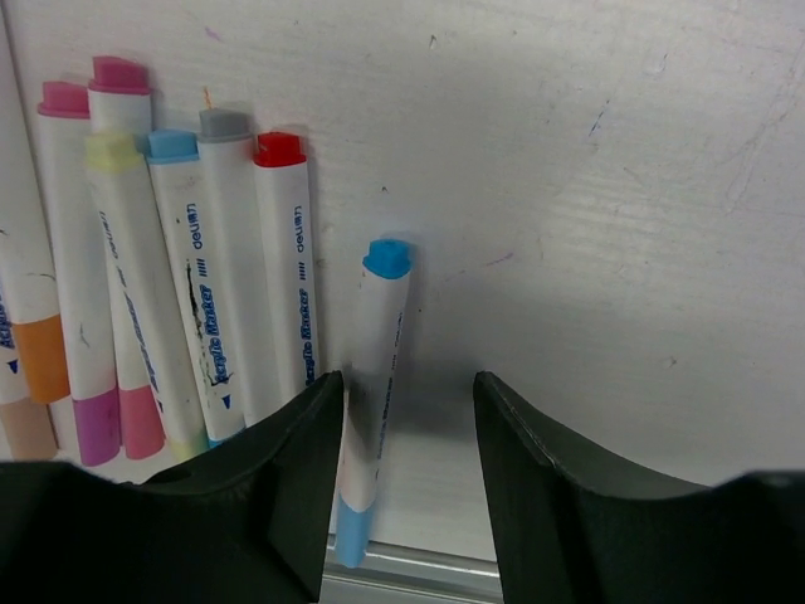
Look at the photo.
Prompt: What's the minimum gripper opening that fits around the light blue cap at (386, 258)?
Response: 1.2 cm

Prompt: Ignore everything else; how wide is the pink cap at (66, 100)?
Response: 1.0 cm

